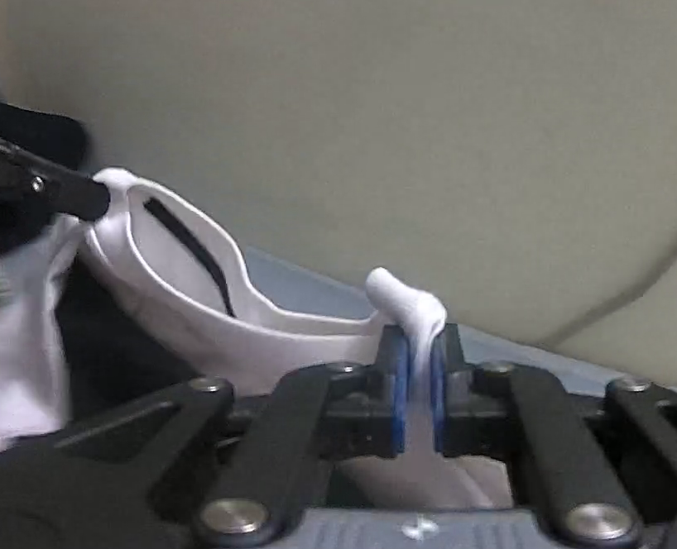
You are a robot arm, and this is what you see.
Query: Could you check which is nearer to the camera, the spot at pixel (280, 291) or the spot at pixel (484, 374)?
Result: The spot at pixel (484, 374).
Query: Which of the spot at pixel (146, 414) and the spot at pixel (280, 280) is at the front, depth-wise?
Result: The spot at pixel (146, 414).
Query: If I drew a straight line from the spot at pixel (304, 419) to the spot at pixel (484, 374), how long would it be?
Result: 3.6 centimeters.
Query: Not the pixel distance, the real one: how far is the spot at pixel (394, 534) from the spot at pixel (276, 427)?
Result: 2.8 centimeters.
